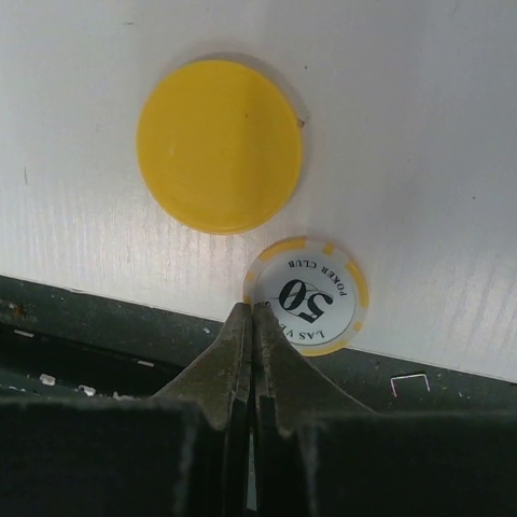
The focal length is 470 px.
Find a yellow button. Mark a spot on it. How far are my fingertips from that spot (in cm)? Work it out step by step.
Where the fingertips would meet: at (253, 311), depth ≈ 14.9 cm
Yellow button: at (218, 131), depth ≈ 13.3 cm
Ahead = object depth - fingertip depth = 13.3 - 14.9 = -1.6 cm
Right of the fingertips ≈ -1.0 cm
Down from the fingertips ≈ -5.3 cm
Distance = sqrt(ahead^2 + right^2 + down^2) = sqrt((-1.6)^2 + (-1.0)^2 + (-5.3)^2) = 5.6 cm
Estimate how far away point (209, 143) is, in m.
0.135
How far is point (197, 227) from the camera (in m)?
0.144
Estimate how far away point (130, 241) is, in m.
0.158
